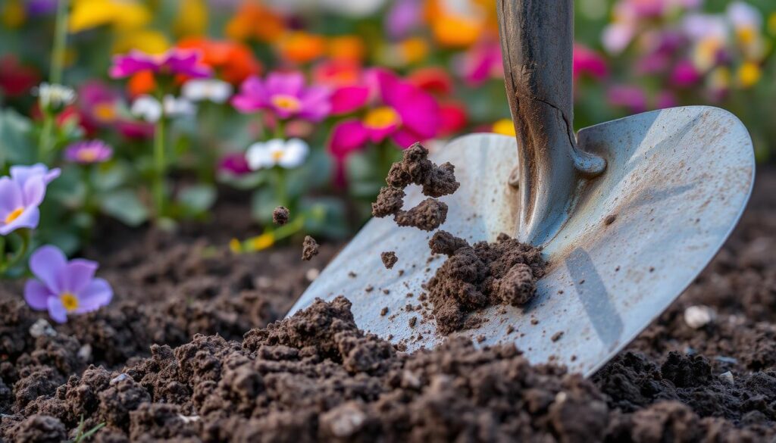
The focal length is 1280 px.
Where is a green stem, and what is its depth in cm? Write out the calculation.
Position in the image: (159, 167)
Endpoints: (158, 218), (159, 119)
Apparent size = √((159 - 158)² + (218 - 119)²) = 99 px
True size ≈ 6.3 cm
Distance from the camera = focal length · true size / apparent size = 1280 · 6.3 / 99 = 81.5 cm
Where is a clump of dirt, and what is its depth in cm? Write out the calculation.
Position in the image: (481, 276)
Endpoints: (428, 293), (542, 257)
Apparent size = √((542 - 428)² + (293 - 257)²) = 120 px
True size ≈ 5.2 cm
Distance from the camera = focal length · true size / apparent size = 1280 · 5.2 / 120 = 55.5 cm
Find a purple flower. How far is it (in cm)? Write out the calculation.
Position in the image: (161, 63)
Endpoints: (114, 63), (208, 67)
Apparent size = √((208 - 114)² + (67 - 63)²) = 94 px
True size ≈ 5.5 cm
Distance from the camera = focal length · true size / apparent size = 1280 · 5.5 / 94 = 74.9 cm
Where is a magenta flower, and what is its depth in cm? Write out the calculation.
Position in the image: (387, 116)
Endpoints: (331, 136), (433, 98)
Apparent size = √((433 - 331)² + (136 - 98)²) = 109 px
True size ≈ 7.1 cm
Distance from the camera = focal length · true size / apparent size = 1280 · 7.1 / 109 = 83.4 cm
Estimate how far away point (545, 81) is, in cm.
56.0
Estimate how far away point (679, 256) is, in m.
0.51
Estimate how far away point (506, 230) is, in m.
0.59
